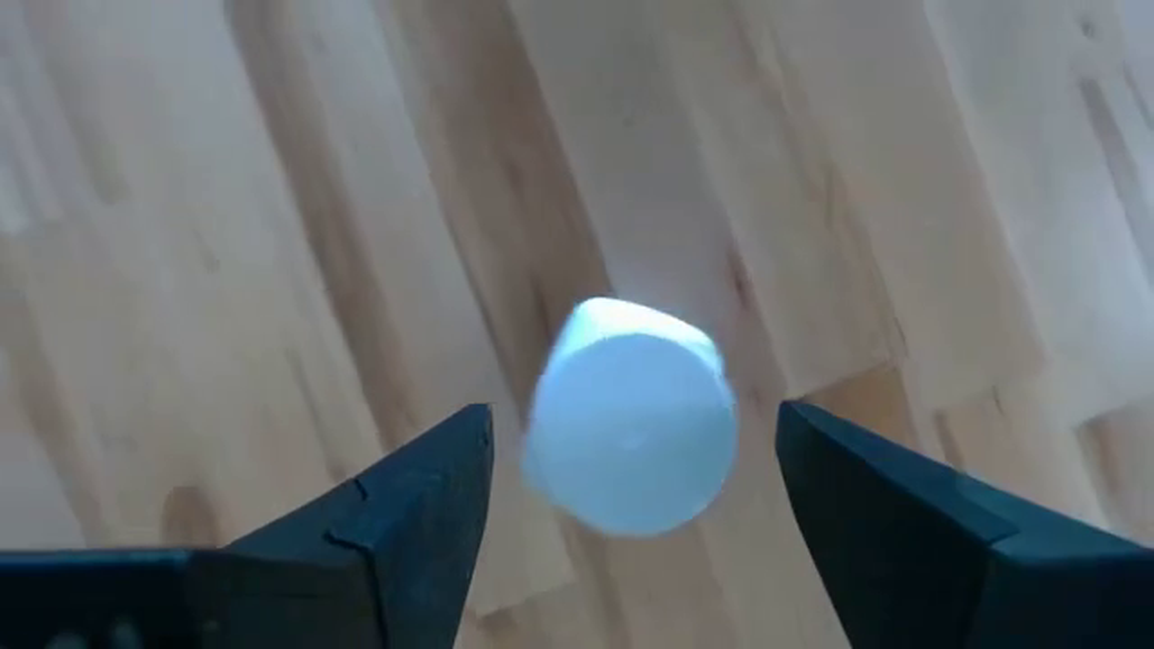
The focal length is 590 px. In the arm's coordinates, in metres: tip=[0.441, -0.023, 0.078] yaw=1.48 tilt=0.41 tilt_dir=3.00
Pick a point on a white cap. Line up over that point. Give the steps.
White cap: pixel (631, 444)
Going straight down, the gripper lands at: (643, 425)
Gap right in the picture ~ -0.002 m
Gap up in the picture ~ -0.003 m
Picture right, in the arm's axes = (cos(yaw), sin(yaw)) = (cos(1.48), sin(1.48)) = (0.091, 0.996)
Picture up, in the arm's axes = (-sin(yaw), cos(yaw)) = (-0.996, 0.091)
Move = gap right * picture right + gap up * picture up = -0.002 * (0.091, 0.996) + (-0.003) * (-0.996, 0.091) = (0.003, -0.002) m
Goal = tip + move = (0.441, -0.023) + (0.003, -0.002) = (0.444, -0.025) m
Distance to move = sqrt(0.003**2 + (-0.002)**2) = 0.004 m
Lined up before moving (within 0.02 m)? 0.004 < 0.02, so yes
